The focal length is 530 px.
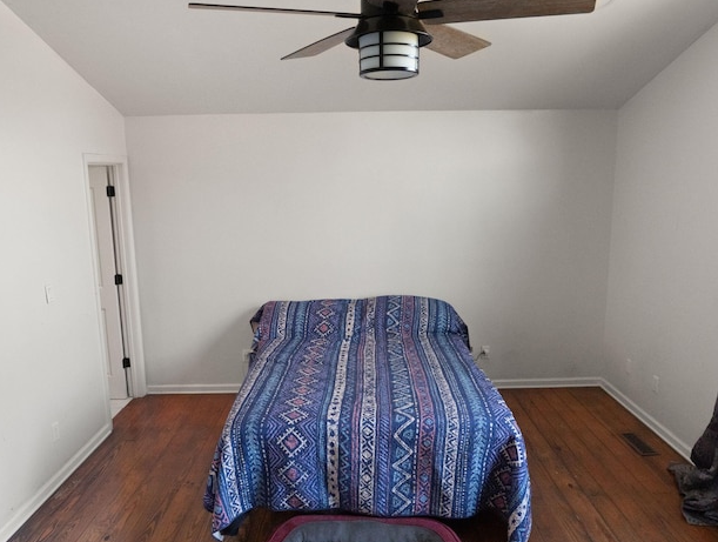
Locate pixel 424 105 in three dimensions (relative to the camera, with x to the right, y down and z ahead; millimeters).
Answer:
(472, -1189, 3763)

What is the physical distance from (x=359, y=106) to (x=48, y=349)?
2512 mm

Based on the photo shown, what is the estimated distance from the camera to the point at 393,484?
2439mm

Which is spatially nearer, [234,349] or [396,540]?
[396,540]

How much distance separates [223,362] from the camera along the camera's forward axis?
417cm

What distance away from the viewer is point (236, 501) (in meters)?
2.42

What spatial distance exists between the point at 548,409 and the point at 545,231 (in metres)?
1.33

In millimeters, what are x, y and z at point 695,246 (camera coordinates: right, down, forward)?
(1962, -144, 3057)

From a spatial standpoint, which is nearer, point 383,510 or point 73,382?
point 383,510

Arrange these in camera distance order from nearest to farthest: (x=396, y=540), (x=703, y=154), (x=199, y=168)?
1. (x=396, y=540)
2. (x=703, y=154)
3. (x=199, y=168)

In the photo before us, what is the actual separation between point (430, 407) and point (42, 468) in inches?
83.6

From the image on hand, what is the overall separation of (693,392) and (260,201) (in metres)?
3.11

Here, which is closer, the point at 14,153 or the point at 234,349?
the point at 14,153

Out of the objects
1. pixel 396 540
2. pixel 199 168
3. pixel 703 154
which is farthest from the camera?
pixel 199 168

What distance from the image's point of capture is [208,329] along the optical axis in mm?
4111

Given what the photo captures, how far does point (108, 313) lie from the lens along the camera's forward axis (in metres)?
4.01

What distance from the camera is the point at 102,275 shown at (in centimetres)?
395

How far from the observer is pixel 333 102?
3.70 m

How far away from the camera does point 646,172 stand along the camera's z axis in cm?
354

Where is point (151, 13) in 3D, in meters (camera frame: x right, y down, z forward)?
(-1.05, -1.30, 2.65)

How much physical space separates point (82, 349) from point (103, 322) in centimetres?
77

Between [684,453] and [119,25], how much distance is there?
403 cm

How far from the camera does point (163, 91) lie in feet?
11.3
